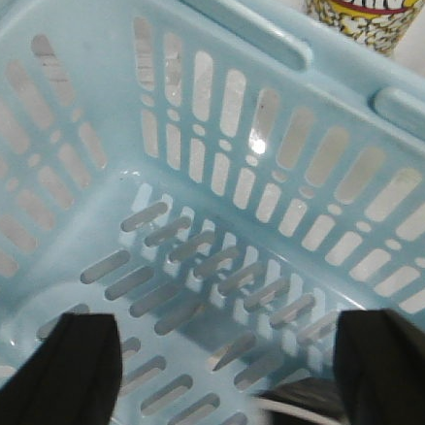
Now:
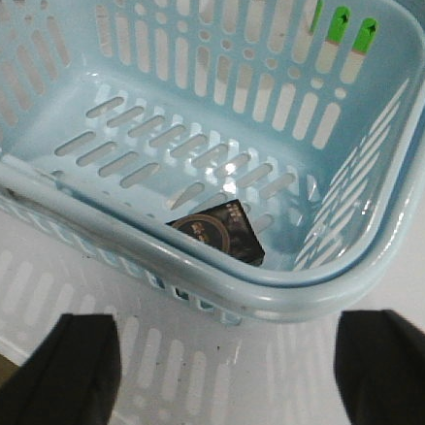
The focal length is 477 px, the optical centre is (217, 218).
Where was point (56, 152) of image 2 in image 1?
[82, 278]
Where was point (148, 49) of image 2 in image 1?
[203, 166]
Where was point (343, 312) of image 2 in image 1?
on the gripper
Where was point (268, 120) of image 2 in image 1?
[345, 267]
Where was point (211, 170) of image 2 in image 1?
[265, 316]
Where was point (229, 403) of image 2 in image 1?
out of view
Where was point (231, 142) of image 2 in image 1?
[293, 277]
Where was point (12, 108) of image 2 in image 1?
[31, 233]
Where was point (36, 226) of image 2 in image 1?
hidden
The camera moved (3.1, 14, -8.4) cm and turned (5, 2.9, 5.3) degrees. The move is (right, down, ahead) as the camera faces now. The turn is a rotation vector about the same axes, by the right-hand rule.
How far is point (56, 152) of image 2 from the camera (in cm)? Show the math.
Match in image 1: (82, 278)
Lens distortion: small
Without the rotation = (82, 278) rotated by (-5, -2.9, -5.3) degrees = (61, 336)
Shift in y = 336 − 152 = 184 px
Pixels from centre = 336 − 218 = 118 px
Depth = (focal length × move down − pixels from centre × move ahead) ÷ shift = (477 × 14 − 118 × (-8.4)) ÷ 184 = (6678 − (-991.2)) ÷ 184 = 7669.2 ÷ 184 = 41.7 cm
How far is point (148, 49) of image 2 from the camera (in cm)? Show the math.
Match in image 1: (203, 166)
Lens distortion: small
Without the rotation = (203, 166) rotated by (-5, -2.9, -5.3) degrees = (176, 210)
Shift in y = 210 − 49 = 161 px
Pixels from centre = 210 − 218 = -8 px
Depth = (focal length × move down − pixels from centre × move ahead) ÷ shift = (477 × 14 − (-8) × (-8.4)) ÷ 161 = (6678 − 67.2) ÷ 161 = 6610.8 ÷ 161 = 41.1 cm
